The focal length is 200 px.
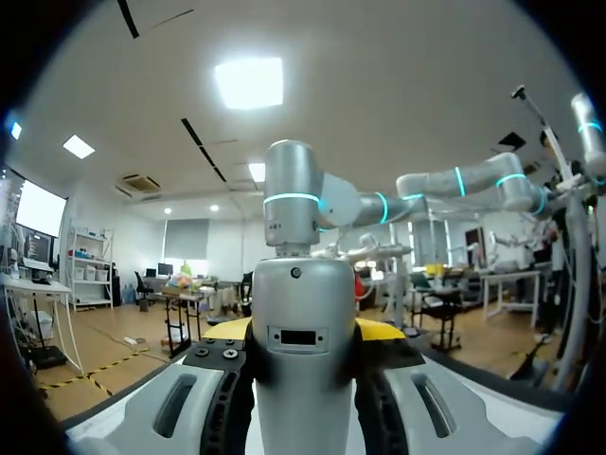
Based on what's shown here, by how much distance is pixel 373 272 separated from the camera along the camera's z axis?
4.741 m

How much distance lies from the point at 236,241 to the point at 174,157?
2.639 metres

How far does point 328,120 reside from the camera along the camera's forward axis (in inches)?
81.74

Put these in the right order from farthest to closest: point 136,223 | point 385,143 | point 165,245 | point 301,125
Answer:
1. point 165,245
2. point 136,223
3. point 385,143
4. point 301,125

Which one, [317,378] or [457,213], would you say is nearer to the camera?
[317,378]

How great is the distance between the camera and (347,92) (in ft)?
5.322

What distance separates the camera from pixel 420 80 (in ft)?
4.237

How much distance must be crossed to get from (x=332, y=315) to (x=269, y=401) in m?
0.055

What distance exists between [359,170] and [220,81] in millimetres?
2555

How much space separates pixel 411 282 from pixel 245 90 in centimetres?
292.5

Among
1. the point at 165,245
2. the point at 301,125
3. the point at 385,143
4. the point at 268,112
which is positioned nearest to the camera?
the point at 268,112

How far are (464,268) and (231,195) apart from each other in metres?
5.239

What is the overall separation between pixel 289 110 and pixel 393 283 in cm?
221.8

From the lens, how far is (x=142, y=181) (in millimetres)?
2795

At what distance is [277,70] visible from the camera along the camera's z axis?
1.275 m

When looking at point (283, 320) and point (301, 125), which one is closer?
point (283, 320)

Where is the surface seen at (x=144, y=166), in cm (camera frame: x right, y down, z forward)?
(-272.1, -113.1, 237.8)

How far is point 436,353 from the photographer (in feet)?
1.223

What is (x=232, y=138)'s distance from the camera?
225.5cm

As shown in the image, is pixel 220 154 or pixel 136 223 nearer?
pixel 220 154

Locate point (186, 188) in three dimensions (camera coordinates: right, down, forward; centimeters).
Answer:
(-244.5, -92.6, 343.5)

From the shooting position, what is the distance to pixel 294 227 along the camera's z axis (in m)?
0.315

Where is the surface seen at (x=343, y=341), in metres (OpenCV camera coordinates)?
(0.015, 0.046, 0.076)
